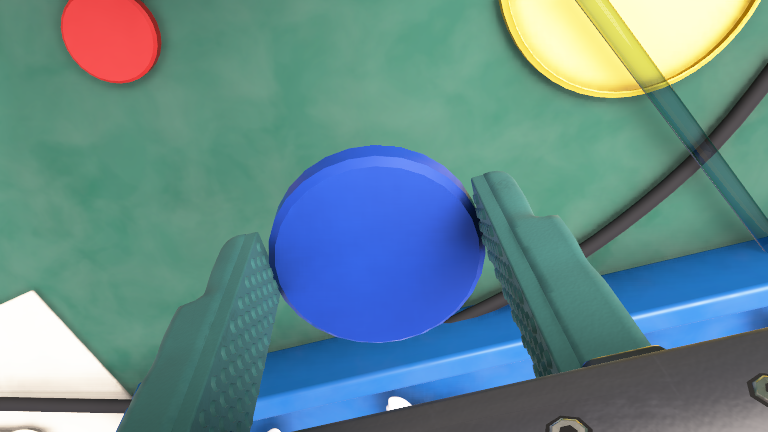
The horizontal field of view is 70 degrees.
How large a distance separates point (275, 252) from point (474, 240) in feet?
0.18

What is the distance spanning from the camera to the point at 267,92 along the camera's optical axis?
38.2 cm

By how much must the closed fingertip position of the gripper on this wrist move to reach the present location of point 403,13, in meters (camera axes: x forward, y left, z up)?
(0.210, -0.016, 0.139)

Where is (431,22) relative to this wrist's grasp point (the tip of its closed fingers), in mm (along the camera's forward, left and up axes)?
(213, -35, 134)

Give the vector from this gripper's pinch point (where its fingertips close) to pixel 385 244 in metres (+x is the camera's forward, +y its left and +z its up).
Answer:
(-0.005, -0.004, -0.002)

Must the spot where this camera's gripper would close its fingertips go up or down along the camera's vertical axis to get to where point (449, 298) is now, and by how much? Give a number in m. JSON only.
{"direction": "down", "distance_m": 0.018}

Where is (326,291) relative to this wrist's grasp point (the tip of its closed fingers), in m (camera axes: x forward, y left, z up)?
(0.001, 0.013, -0.016)

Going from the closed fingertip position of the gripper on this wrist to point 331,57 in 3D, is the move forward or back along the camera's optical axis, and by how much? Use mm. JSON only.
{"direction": "forward", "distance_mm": 221}

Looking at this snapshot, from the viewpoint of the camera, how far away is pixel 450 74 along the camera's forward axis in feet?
1.25

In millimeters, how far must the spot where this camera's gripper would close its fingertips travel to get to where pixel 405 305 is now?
23

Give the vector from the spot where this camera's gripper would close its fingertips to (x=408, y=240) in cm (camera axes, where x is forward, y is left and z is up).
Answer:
(-0.6, -1.0, -0.1)

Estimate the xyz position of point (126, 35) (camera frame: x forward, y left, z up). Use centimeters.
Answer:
(35.2, 16.6, 11.6)

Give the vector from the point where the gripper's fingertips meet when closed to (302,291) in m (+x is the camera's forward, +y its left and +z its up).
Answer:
(0.001, 0.019, -0.016)

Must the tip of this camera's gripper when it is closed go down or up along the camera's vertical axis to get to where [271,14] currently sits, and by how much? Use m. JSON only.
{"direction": "up", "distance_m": 0.137}

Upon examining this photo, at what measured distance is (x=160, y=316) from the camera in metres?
0.47

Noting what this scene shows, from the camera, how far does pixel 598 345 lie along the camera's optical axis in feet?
0.27

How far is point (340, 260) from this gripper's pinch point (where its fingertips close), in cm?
1.1

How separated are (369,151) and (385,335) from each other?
56 mm

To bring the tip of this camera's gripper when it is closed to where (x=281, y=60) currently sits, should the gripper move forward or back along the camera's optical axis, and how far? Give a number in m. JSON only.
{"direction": "forward", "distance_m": 0.220}

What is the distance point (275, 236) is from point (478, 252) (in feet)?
0.18
